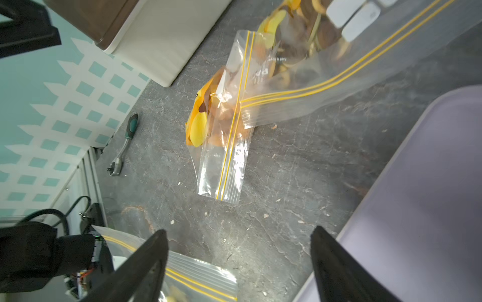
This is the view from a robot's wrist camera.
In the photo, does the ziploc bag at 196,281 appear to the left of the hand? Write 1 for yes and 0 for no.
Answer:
1
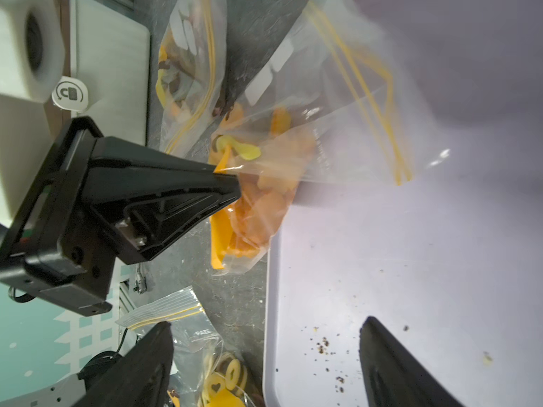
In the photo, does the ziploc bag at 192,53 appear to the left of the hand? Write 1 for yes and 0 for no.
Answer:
1
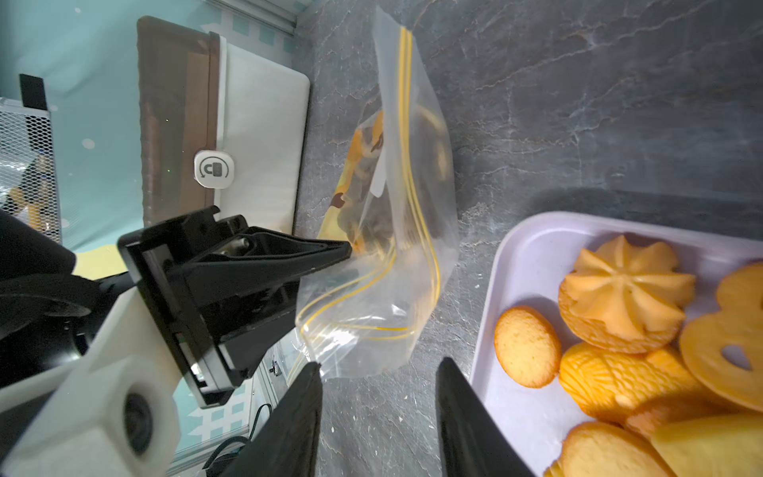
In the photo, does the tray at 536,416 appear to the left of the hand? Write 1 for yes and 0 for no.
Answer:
0
